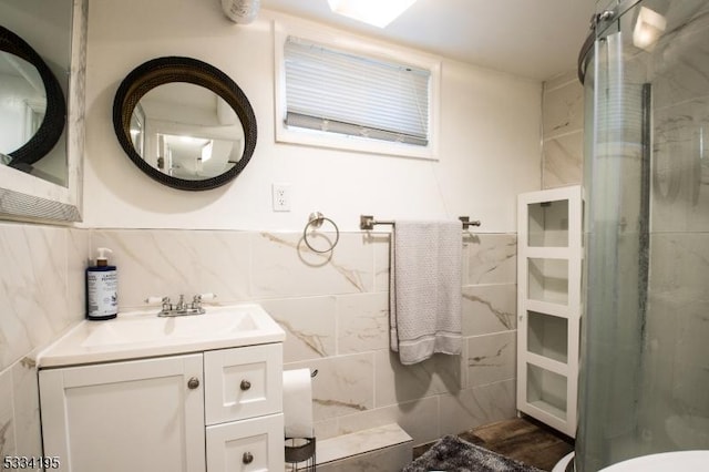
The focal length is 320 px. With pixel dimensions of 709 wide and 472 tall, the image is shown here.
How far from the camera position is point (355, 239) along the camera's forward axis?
158 cm

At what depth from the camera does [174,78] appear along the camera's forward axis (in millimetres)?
1295

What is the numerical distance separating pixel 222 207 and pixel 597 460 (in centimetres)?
167

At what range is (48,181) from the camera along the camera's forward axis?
87 cm

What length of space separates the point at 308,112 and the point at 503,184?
1.23 m

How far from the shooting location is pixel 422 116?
177 centimetres

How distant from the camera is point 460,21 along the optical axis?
1.50 metres

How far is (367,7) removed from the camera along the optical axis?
131 cm

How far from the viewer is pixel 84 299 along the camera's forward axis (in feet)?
3.71

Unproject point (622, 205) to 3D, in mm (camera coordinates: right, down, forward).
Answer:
(880, -100, 1068)

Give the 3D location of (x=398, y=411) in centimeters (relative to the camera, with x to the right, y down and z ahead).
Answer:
(22, 90, 166)

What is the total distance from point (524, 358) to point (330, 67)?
1.95 metres

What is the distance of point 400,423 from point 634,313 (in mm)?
1153

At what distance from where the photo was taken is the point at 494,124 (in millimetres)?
1946

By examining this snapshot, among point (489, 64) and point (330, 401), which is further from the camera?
point (489, 64)

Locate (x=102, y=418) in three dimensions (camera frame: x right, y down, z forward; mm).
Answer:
(-641, 463, 826)

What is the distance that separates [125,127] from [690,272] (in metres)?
2.00

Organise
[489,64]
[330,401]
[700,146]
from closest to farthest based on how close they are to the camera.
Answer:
[700,146] → [330,401] → [489,64]

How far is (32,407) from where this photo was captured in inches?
29.0

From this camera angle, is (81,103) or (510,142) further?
(510,142)

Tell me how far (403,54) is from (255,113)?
850mm

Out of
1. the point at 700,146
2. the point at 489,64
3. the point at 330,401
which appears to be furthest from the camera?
the point at 489,64

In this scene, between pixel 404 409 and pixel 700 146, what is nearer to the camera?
pixel 700 146
